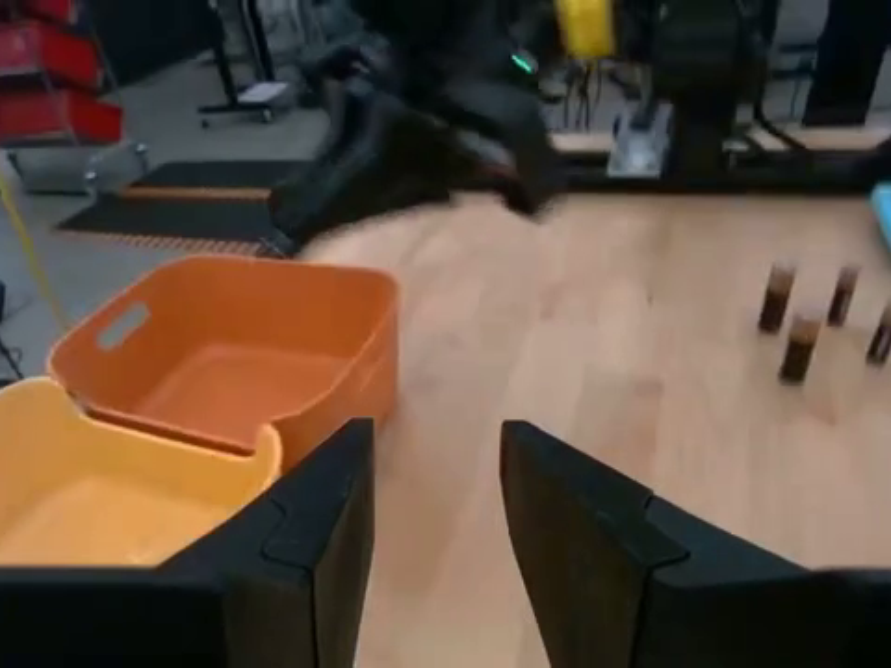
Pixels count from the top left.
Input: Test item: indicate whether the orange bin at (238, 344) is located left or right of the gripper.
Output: left
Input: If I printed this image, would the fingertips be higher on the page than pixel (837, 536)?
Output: yes
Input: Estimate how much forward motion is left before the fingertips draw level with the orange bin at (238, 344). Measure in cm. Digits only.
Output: 34.7
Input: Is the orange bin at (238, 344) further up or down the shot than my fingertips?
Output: up
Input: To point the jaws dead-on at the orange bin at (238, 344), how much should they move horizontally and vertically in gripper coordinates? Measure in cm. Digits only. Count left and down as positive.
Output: 13.4, 10.8
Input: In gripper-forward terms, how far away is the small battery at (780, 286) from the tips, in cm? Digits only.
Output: 28.1
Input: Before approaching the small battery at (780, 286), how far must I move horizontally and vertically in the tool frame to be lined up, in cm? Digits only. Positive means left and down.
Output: -23.9, 4.4
